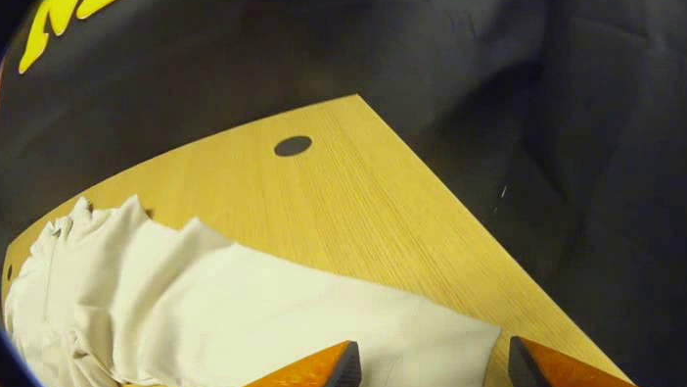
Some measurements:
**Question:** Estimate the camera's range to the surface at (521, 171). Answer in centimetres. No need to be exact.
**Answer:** 63

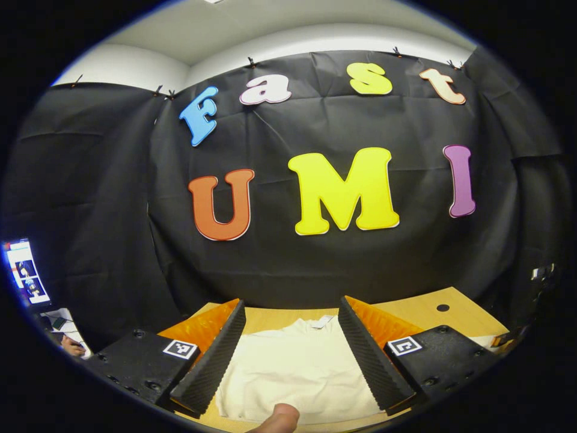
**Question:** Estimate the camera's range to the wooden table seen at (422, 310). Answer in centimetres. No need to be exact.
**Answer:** 47

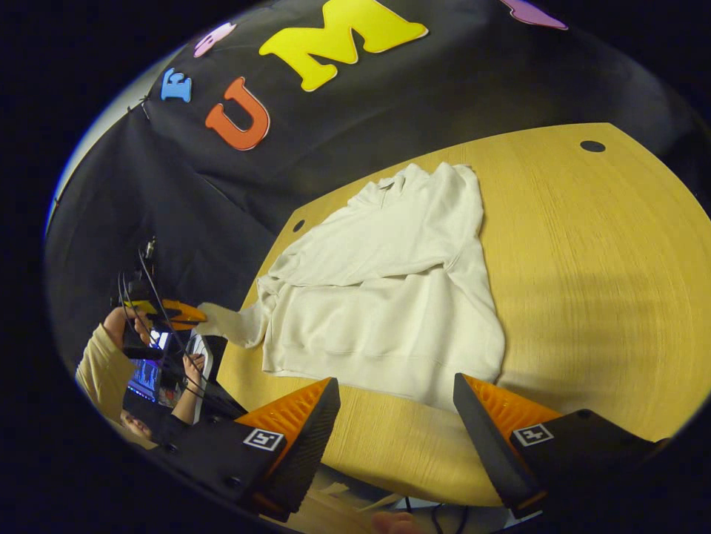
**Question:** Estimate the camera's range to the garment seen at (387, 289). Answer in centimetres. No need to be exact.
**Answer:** 33

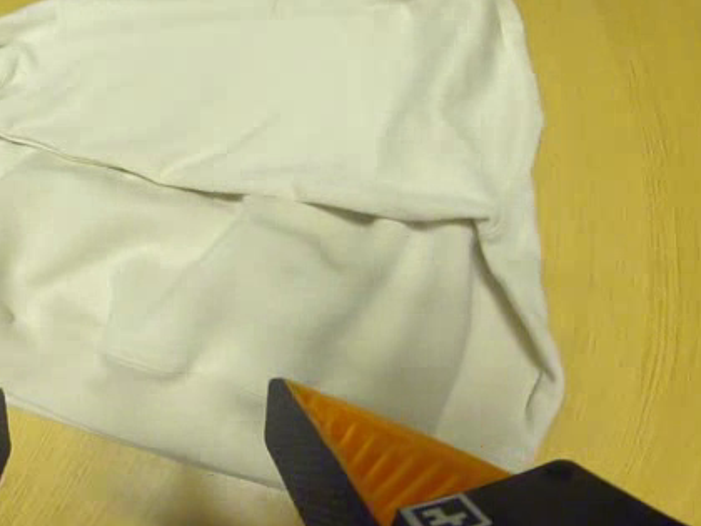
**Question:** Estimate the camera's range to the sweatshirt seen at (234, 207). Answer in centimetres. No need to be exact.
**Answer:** 31

